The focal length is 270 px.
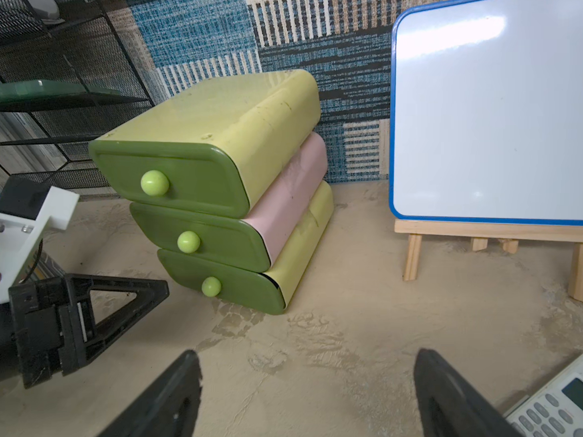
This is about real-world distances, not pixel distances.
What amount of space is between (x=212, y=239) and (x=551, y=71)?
379 millimetres

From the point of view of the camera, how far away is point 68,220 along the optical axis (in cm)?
25.8

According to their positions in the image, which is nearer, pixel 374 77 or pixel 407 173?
pixel 407 173

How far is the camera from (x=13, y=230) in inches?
9.55

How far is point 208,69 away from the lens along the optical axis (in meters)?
0.53

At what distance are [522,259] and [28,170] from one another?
1031mm

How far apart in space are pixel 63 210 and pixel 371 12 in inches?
18.88

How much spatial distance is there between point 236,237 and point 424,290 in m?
0.25

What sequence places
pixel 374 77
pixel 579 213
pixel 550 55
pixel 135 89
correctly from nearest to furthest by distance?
pixel 550 55 < pixel 579 213 < pixel 374 77 < pixel 135 89

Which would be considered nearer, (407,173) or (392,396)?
(392,396)

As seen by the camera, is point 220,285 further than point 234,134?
Yes

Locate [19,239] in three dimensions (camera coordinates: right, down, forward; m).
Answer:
(-0.228, 0.017, 0.243)

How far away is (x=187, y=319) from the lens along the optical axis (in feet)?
1.29

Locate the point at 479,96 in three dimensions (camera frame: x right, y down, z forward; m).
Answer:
(0.194, -0.117, 0.264)

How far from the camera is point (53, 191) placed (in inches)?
10.09

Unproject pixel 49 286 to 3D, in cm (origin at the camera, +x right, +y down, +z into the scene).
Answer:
(-18.8, 4.9, 22.4)

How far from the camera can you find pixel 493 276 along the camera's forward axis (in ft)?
1.09

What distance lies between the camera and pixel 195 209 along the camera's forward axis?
294 mm

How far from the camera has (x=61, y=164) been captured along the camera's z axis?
74.5cm

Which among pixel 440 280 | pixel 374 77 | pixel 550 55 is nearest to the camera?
pixel 550 55

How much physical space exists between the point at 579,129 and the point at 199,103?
39.6cm

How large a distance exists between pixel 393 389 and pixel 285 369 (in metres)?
0.12

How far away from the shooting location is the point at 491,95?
260mm
